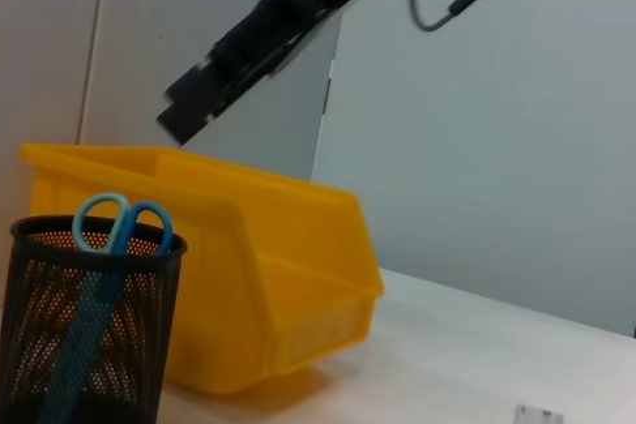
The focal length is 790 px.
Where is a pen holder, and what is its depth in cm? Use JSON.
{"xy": [85, 324], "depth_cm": 35.5}
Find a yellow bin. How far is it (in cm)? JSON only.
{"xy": [280, 277], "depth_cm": 57.7}
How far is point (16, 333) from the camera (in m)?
0.361
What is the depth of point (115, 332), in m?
0.361
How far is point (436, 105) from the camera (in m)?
0.932
